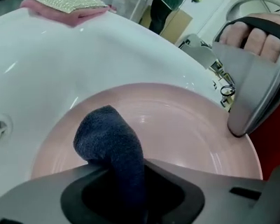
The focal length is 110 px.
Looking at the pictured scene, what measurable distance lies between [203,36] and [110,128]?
289.3cm

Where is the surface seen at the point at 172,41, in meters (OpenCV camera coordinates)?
(0.719, -1.482, 1.975)

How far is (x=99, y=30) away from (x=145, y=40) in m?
0.094

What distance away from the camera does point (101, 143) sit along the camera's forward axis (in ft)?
0.316

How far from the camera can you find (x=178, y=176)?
69 mm

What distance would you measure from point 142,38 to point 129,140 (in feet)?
0.673

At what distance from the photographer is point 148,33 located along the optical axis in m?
0.217

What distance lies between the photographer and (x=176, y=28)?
1.755m

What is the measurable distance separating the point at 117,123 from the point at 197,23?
2.753 m

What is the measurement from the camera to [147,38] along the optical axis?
202mm

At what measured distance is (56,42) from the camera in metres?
0.097

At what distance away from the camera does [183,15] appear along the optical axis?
1548 millimetres

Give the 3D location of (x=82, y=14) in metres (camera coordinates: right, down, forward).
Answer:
(-0.086, -0.151, 0.114)

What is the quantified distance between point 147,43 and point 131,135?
19.0cm

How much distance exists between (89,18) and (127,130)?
0.202m

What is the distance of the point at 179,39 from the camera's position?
197.4 cm

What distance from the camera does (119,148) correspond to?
0.094 m

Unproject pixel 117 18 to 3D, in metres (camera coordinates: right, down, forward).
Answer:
(-0.046, -0.216, 0.192)
